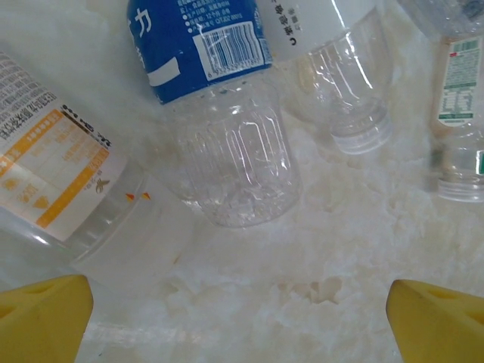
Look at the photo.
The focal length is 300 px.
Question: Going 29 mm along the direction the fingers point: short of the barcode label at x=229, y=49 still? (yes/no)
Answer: Yes

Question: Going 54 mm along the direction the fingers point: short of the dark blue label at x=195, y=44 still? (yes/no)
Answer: Yes

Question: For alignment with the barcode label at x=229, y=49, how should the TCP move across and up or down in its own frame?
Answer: Left by 5 mm, up by 68 mm

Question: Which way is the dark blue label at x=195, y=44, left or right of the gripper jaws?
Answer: Left

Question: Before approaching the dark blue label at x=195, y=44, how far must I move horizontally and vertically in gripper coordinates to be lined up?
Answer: Left by 19 mm, up by 70 mm

